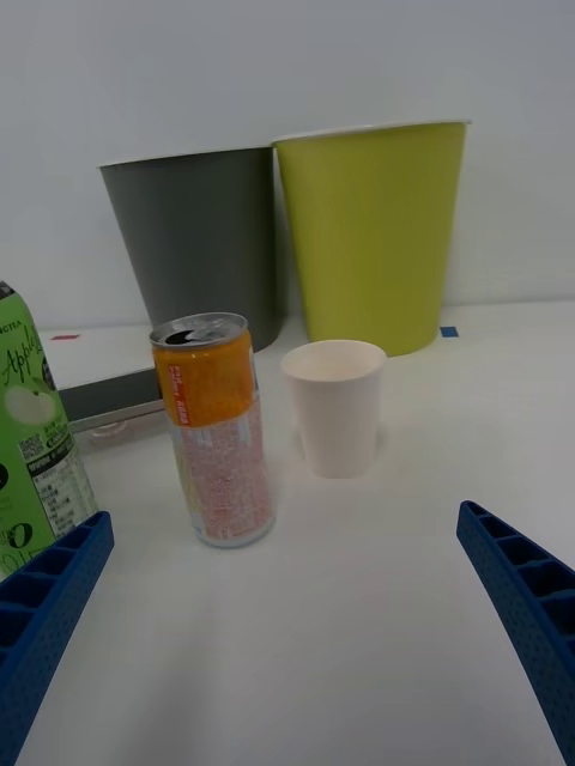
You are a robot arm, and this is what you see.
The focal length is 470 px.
If the paper cup at [334, 405] started tipping sideways toward the orange can at [217, 429], which side of the paper cup at [334, 405], left or right as the camera sees it, would need a brace?
left
Sweeping your eyes across this photo in one direction, from which side, right or left, should you start so that the orange can at [217, 429] is seen before the green bottle at [37, 431]?
right
Suppose a tracker confused the two and placed the green bottle at [37, 431] at the paper cup at [334, 405]'s location. In the image, is its error toward the right or left?
right
